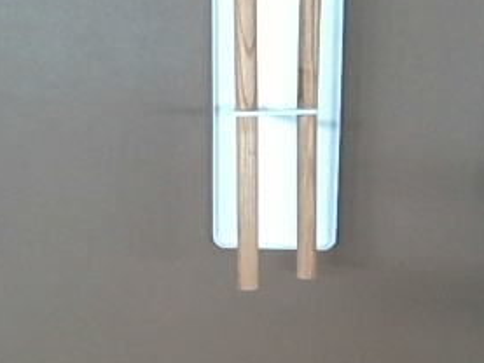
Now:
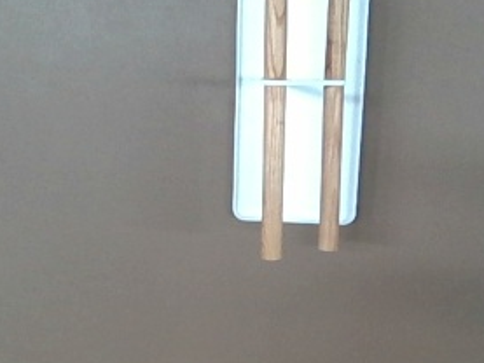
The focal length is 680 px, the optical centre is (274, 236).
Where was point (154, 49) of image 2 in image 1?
[131, 80]
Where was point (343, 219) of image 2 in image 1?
[321, 245]
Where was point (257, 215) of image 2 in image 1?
[235, 244]
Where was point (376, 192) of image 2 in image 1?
[356, 216]
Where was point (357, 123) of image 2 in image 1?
[334, 148]
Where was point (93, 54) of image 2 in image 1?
[70, 86]
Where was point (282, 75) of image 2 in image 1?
[253, 107]
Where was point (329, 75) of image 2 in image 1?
[301, 104]
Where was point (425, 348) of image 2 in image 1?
out of view
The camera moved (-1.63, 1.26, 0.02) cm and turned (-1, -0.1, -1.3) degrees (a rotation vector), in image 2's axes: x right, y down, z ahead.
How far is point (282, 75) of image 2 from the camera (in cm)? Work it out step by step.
Same point in image 1: (253, 107)
Lens distortion: small
Corrected for the turn = (253, 107) rotated by (1, 0.1, 1.3) degrees = (257, 94)
Disparity in x = 257 - 282 = -25 px
Pixels from centre = 257 - 274 = -17 px
Depth = (focal length * move right - pixels from centre * move ahead) / disparity = (680 * (-1.63) - (-17) * 0.02) / (-25) = (-1108.4 - (-0.34)) / (-25) = -1108.06 / (-25) = 44.3 cm
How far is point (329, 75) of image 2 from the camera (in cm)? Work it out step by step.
Same point in image 1: (301, 104)
Lens distortion: small
Corrected for the turn = (301, 104) rotated by (1, 0.1, 1.3) degrees = (305, 92)
Disparity in x = 305 - 329 = -24 px
Pixels from centre = 305 - 274 = 31 px
Depth = (focal length * move right - pixels from centre * move ahead) / disparity = (680 * (-1.63) - 31 * 0.02) / (-24) = (-1108.4 - 0.62) / (-24) = -1109.02 / (-24) = 46.2 cm
